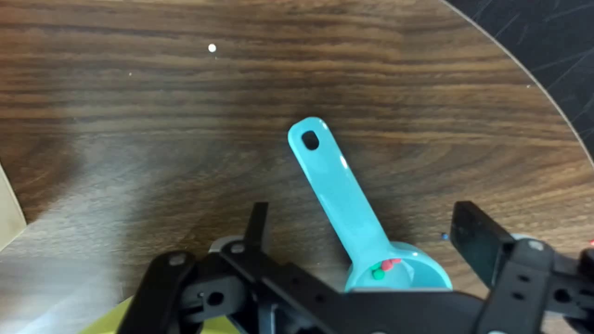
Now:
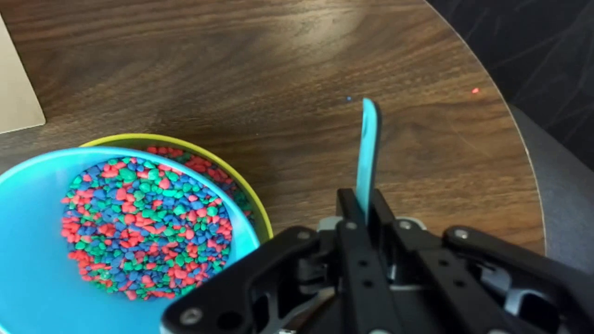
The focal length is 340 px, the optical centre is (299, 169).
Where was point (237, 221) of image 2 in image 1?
out of view
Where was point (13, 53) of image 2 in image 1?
out of view
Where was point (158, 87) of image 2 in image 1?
[198, 199]
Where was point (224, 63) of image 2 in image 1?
[295, 180]
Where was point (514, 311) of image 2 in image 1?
on the gripper
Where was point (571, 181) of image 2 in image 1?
hidden
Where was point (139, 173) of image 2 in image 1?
out of view
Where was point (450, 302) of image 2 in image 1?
on the gripper
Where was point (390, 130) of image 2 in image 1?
hidden
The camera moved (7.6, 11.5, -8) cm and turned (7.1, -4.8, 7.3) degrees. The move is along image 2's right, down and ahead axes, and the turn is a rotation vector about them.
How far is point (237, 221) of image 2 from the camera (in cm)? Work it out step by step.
In image 1: out of view, so can't triangulate
Depth ≈ 25.7 cm
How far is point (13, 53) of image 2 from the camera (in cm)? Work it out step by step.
In image 1: out of view, so can't triangulate
Depth ≈ 26.3 cm
